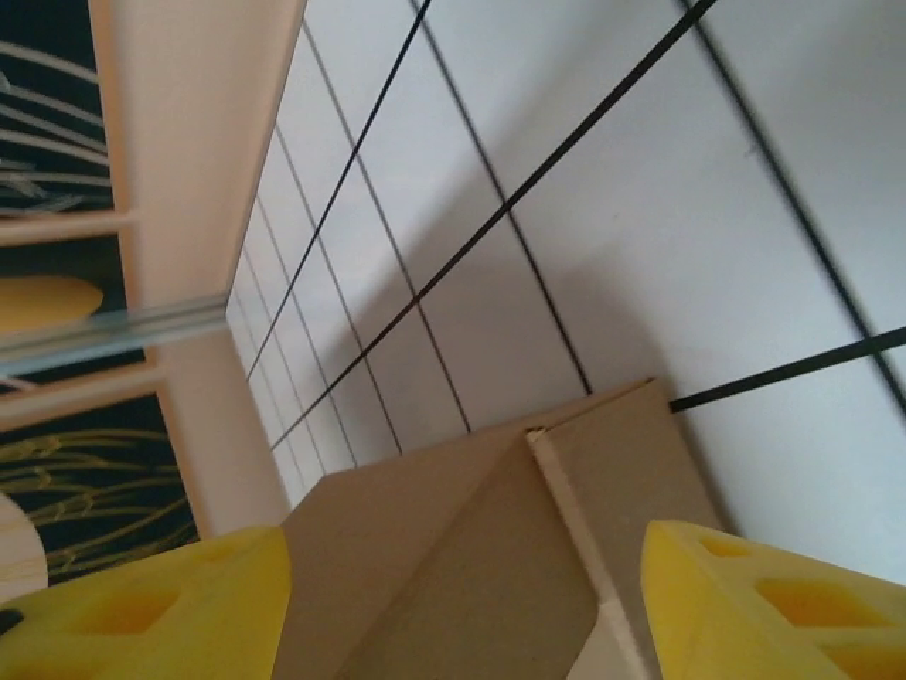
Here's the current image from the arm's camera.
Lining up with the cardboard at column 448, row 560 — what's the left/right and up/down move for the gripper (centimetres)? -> left 0.3 cm / down 4.2 cm
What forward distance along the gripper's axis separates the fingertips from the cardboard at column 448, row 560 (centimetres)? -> about 3.7 cm
